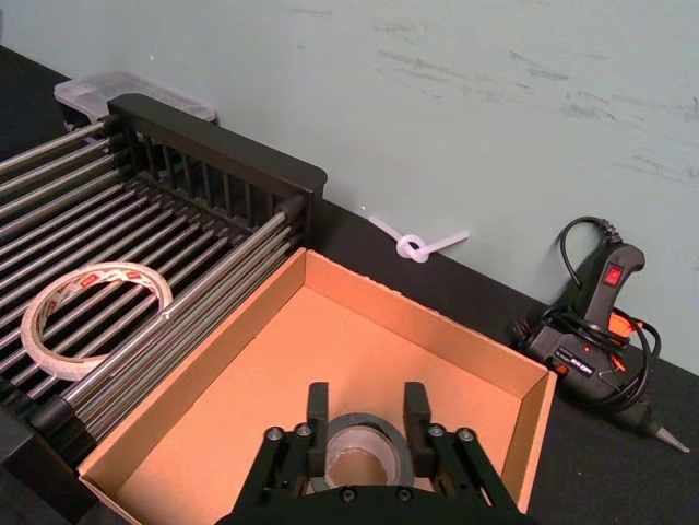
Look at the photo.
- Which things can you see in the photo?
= A rack of metal rods, rolls of tape, an open cardboard box, a knotted pale strip, a clear plastic container and a black glue gun with a cord.
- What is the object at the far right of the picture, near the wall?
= A black glue gun
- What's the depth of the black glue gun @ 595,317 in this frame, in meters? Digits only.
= 0.296
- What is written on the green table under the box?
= The table surface is black, not green, and no writing is visible on it.
